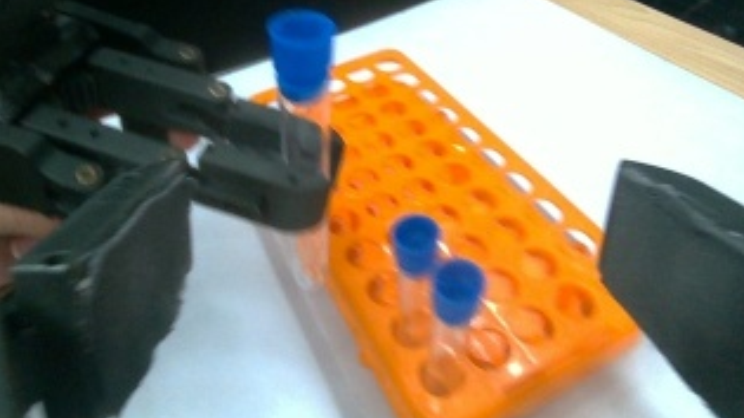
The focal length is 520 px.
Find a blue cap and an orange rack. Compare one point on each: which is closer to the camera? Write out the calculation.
Blue cap: at (457, 291), depth: about 15.1 cm
Orange rack: at (431, 166), depth: about 28.7 cm
Depths: 15.1 < 28.7
Closer to the camera: blue cap
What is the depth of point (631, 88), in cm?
39.4
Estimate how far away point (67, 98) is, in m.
0.175
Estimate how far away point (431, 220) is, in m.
0.172
